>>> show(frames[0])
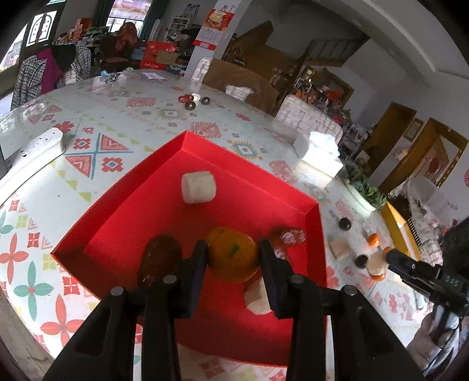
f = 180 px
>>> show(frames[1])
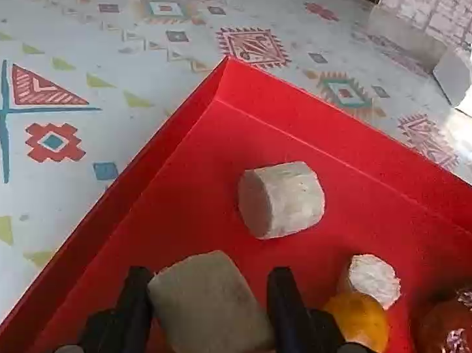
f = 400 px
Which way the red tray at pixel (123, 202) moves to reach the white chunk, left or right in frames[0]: right.
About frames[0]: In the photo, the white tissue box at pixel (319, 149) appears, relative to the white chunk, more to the right.
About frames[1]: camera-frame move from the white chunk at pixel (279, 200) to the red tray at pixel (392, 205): 8.7 centimeters to the right, 0.9 centimeters down and 6.5 centimeters forward
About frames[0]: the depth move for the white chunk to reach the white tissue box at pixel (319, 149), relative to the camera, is farther
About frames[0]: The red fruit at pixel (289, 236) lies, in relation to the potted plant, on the left side of it in the image.
